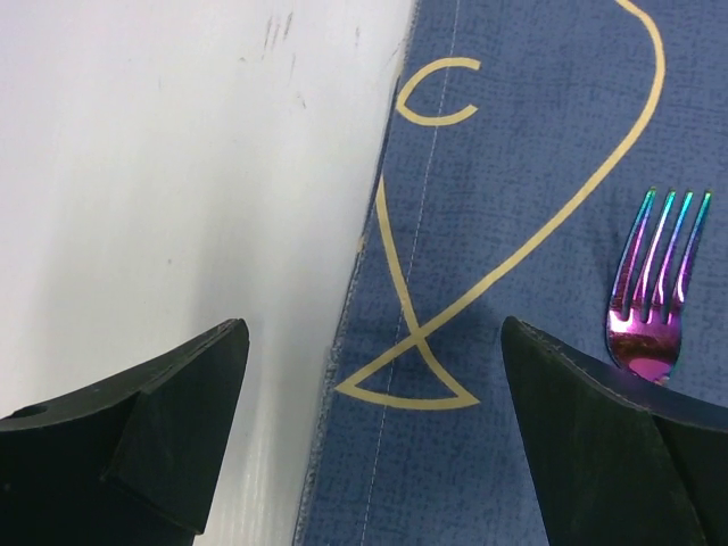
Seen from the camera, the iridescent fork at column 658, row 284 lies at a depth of 16.0 centimetres.
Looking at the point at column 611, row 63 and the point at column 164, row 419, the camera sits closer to the point at column 164, row 419.
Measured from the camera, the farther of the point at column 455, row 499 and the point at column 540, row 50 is the point at column 540, row 50.
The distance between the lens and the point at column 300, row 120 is 18.7 centimetres.
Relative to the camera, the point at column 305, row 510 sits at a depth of 15.2 centimetres.
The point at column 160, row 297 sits 17.4 centimetres from the camera.
